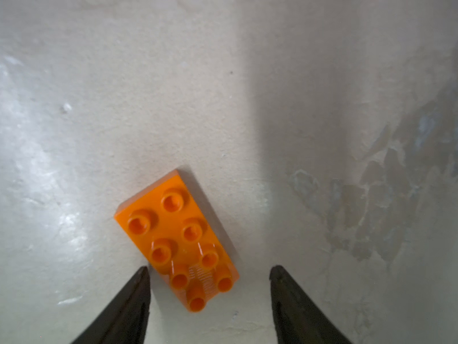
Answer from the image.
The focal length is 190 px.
Prompt: Judging by the image, how wide do you think the orange brick at (161, 219) is? A rough figure will do. Write numbers in words.
Response: Three centimetres.

Prompt: depth from camera for the orange brick at (161, 219)
A rough figure will do. Write numbers in words.
Response: Nine centimetres.

Prompt: Measure longest side of the orange brick at (161, 219). A rough figure will do. Write numbers in words.
Response: Six centimetres.

